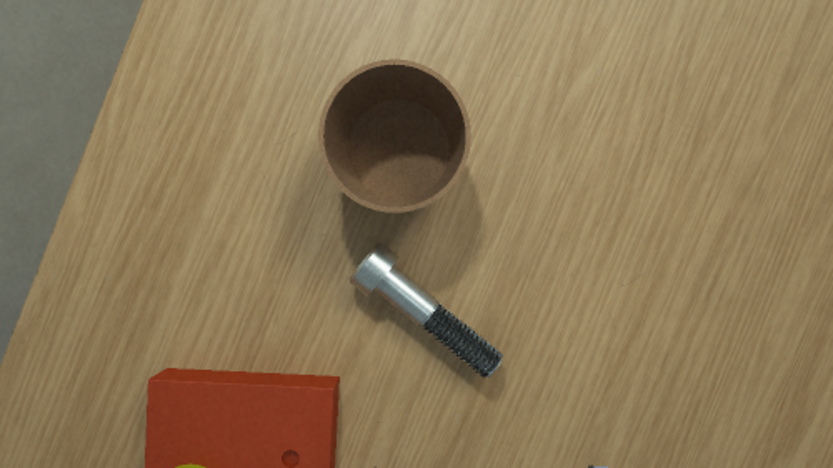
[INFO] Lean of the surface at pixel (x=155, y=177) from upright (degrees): 90
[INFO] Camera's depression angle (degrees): 88
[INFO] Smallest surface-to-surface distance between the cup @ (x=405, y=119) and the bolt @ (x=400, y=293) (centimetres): 2
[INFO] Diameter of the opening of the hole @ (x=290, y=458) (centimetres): 1
